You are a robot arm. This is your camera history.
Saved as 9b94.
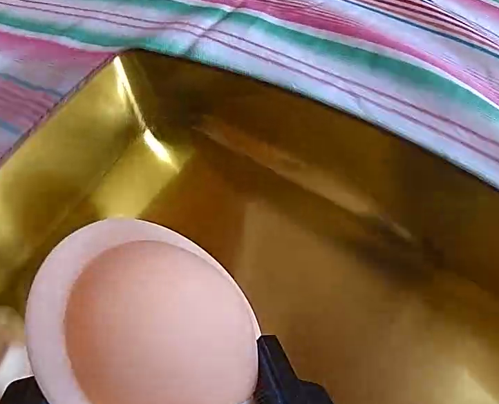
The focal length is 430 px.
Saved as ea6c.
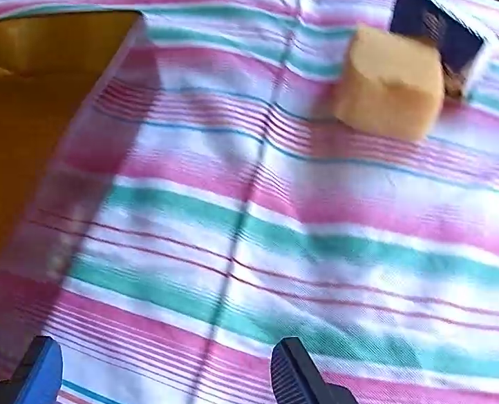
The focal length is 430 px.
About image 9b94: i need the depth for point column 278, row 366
9.8 centimeters.

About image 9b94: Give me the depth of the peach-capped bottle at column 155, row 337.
8.9 centimeters.

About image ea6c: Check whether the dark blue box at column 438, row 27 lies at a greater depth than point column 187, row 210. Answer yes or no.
Yes.

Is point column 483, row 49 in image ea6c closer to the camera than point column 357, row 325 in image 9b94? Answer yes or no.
No.

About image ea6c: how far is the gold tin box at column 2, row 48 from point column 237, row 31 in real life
17.4 centimeters.

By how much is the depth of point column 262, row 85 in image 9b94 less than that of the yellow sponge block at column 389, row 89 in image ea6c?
5.8 centimeters.

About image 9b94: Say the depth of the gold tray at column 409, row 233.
16.1 centimeters.

